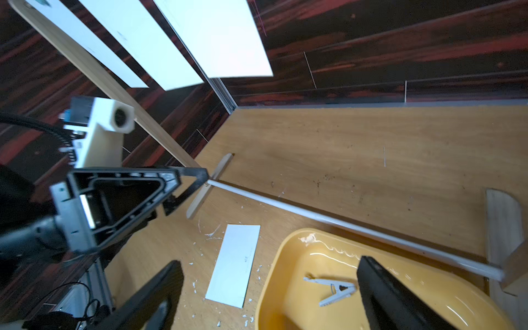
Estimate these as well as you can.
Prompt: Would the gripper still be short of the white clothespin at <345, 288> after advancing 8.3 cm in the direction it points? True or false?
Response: True

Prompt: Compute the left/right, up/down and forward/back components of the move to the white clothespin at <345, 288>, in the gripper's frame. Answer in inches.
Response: 4.5 in to the right, then 7.4 in down, then 4.2 in forward

